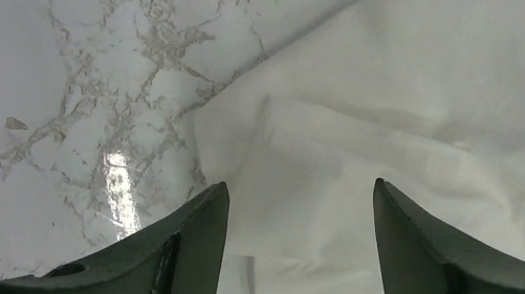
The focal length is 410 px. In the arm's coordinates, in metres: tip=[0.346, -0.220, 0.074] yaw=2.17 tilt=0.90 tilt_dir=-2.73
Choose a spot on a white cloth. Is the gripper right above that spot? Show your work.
White cloth: pixel (468, 85)
Spot straight below the gripper: (277, 181)
Offset right in the image ≈ 0.090 m
Offset up in the image ≈ 0.045 m
Image right, in the arm's axes = (cos(yaw), sin(yaw)) = (cos(2.17), sin(2.17)) = (-0.564, 0.826)
Image up, in the arm's axes = (-sin(yaw), cos(yaw)) = (-0.826, -0.564)
Move = offset right × image right + offset up × image up = 0.090 × (-0.564, 0.826) + 0.045 × (-0.826, -0.564) = (-0.088, 0.049) m
Target = tip + move = (0.346, -0.220) + (-0.088, 0.049) = (0.258, -0.171) m
Length of the move = √((-0.088)² + 0.049²) = 0.101 m
Lined up (within 0.02 m)? 0.101 ≥ 0.02, so no
